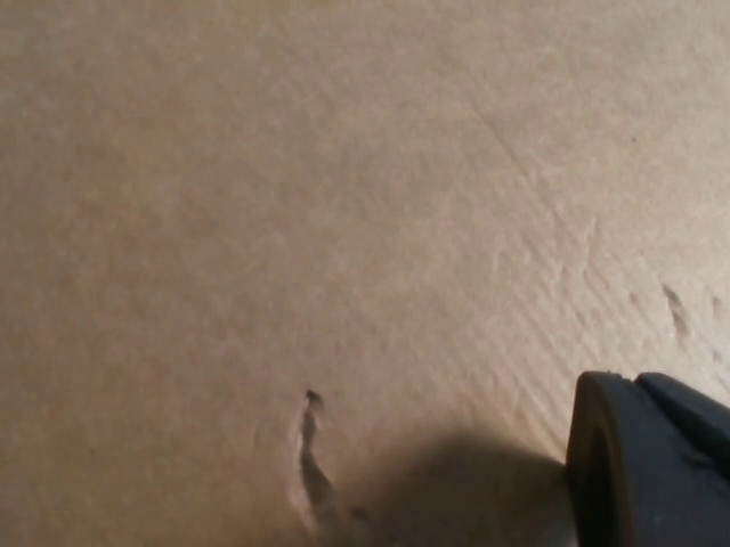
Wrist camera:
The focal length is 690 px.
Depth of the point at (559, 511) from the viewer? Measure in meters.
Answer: Roughly 0.122 meters.
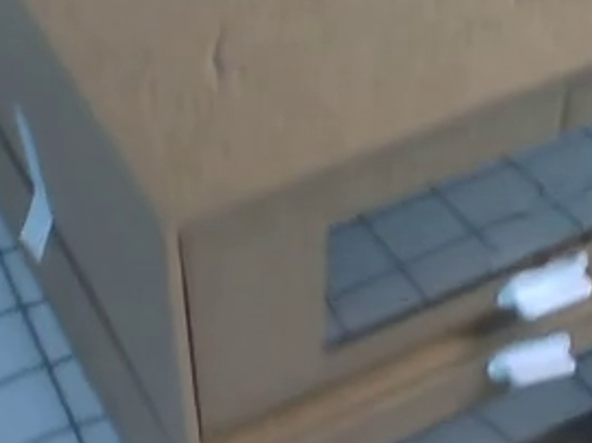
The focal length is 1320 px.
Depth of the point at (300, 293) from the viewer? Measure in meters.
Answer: Roughly 0.407 meters.
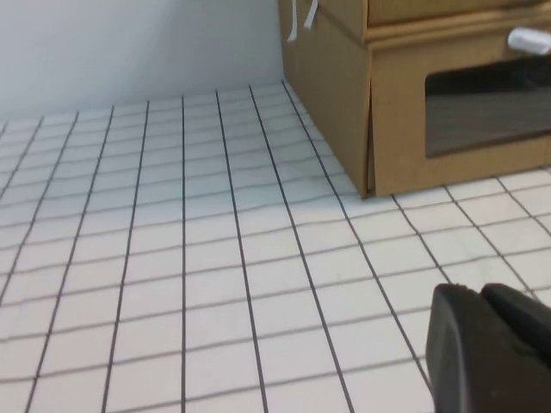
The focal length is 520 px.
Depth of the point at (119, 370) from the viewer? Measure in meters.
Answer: Roughly 0.338 meters.
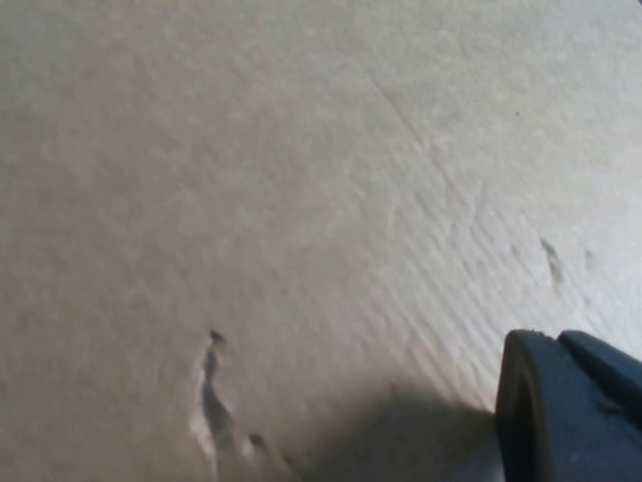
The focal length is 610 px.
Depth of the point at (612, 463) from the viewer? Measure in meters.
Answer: Roughly 0.076 meters.
